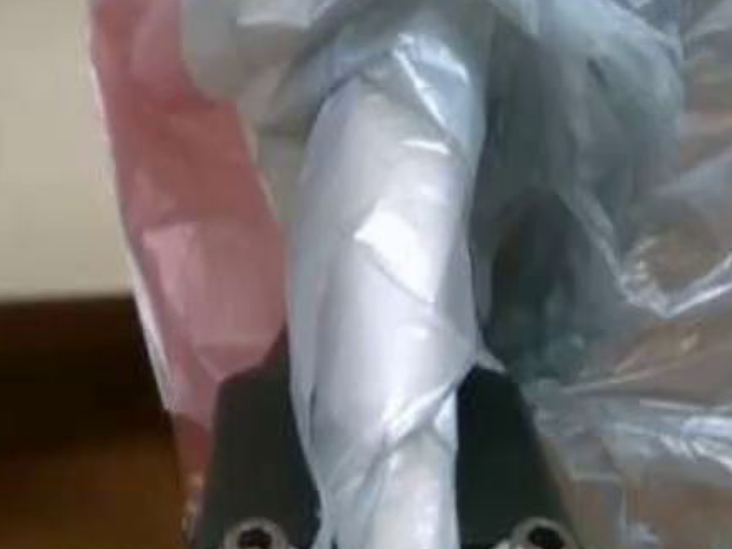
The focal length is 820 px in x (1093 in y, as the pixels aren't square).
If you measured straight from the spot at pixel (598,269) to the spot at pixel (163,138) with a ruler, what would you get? roughly 8.7cm
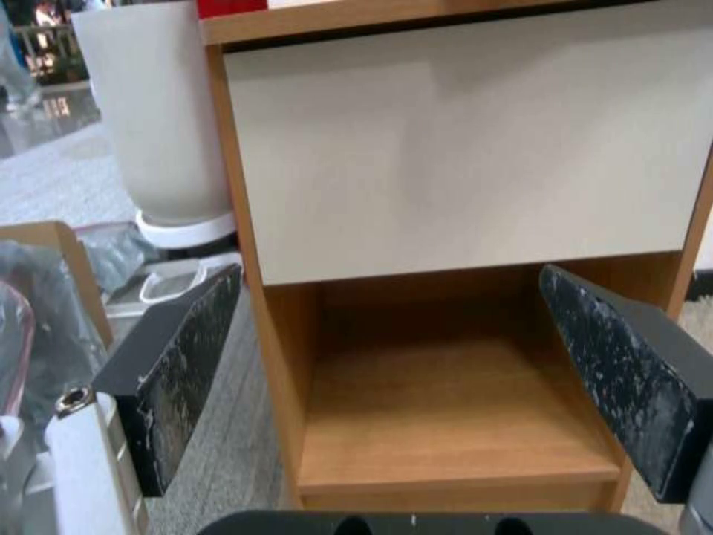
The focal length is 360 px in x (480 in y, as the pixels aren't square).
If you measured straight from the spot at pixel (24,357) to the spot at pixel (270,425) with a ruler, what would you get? roughly 35.5cm
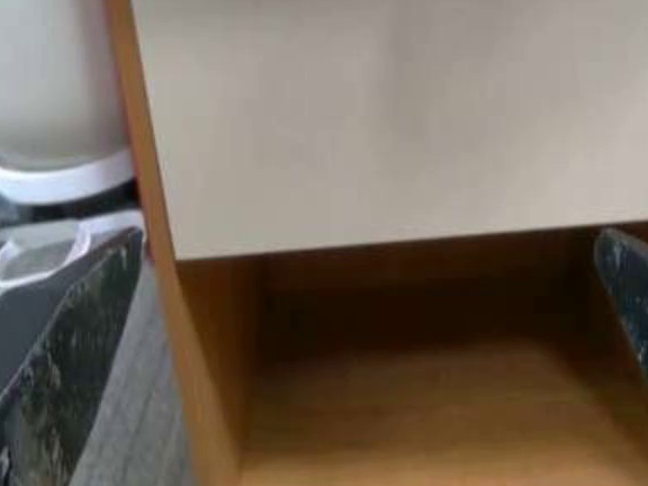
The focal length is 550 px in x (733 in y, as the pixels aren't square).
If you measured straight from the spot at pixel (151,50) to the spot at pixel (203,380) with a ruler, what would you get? roughly 17.5cm
